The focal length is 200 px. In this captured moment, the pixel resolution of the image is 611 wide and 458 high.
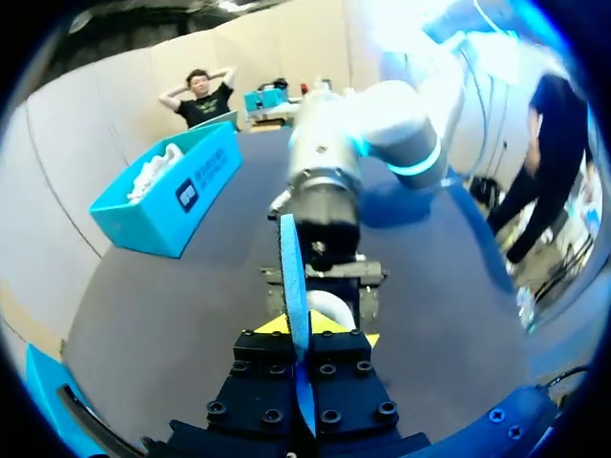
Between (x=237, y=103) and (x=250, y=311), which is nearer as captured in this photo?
(x=250, y=311)

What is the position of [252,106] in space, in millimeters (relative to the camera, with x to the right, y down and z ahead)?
(-429, -1068, 1412)

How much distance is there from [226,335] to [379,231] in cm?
29.2

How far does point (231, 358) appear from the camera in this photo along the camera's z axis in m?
0.212

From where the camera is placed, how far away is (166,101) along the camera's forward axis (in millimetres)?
1149

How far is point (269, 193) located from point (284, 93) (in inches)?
58.20

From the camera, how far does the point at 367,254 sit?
0.306 metres

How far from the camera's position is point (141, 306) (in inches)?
10.30

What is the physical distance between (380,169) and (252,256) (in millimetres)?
376

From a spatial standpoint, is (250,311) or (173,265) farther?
(173,265)

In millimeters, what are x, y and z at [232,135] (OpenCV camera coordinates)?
(-199, -276, 492)

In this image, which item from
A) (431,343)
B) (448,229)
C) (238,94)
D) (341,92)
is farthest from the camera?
(238,94)

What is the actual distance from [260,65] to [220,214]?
2.187 meters

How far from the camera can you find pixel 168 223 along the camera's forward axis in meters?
0.304

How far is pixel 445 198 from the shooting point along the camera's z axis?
37.8cm

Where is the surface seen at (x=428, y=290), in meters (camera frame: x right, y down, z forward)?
(0.182, 0.083, 0.247)

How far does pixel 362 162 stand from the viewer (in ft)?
1.652

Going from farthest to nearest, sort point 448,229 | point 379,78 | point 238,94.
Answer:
point 238,94
point 379,78
point 448,229

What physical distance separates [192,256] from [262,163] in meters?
0.337

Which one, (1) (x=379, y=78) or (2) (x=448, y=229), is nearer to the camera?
(2) (x=448, y=229)

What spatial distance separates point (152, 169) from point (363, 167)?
564 mm

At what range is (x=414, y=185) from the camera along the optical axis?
27.8cm

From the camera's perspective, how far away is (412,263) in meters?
0.282
